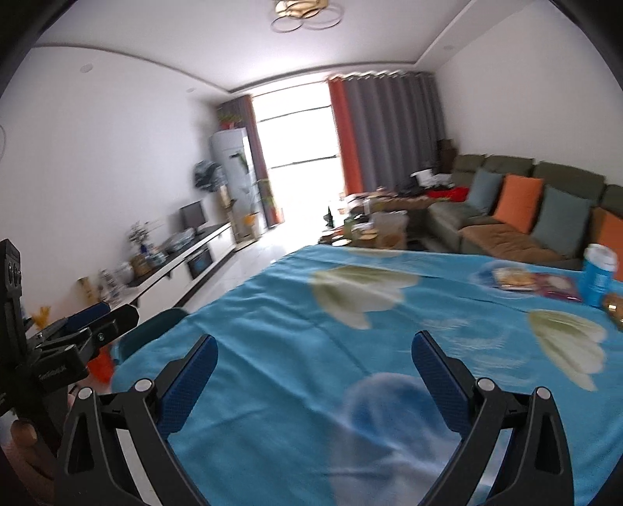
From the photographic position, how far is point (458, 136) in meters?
2.527

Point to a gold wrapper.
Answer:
(615,307)

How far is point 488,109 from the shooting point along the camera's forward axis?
1.644m

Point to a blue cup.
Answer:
(598,274)

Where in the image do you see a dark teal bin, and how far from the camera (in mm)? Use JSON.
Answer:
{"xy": [155, 331], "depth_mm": 430}

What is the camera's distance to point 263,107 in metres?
3.218

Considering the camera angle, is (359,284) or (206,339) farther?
(359,284)

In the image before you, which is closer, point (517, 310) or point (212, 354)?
point (212, 354)

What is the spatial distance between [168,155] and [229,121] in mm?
1311

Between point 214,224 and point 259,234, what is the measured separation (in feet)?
2.316

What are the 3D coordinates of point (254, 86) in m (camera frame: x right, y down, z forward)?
(-0.873, -2.709, 2.673)

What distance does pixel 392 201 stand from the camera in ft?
7.078

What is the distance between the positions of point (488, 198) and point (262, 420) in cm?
220.9

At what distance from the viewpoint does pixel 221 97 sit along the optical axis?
108.17 inches

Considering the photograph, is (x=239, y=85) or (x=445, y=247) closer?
(x=445, y=247)

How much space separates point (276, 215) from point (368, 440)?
3.777 metres

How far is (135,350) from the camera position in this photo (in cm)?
38.7

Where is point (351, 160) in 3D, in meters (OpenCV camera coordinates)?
(0.564, -1.661, 3.318)

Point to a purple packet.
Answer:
[558,287]

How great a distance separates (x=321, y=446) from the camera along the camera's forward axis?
139 millimetres

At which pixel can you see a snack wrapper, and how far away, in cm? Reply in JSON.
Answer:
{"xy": [511, 280], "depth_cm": 24.9}

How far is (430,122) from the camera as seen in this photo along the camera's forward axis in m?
2.866
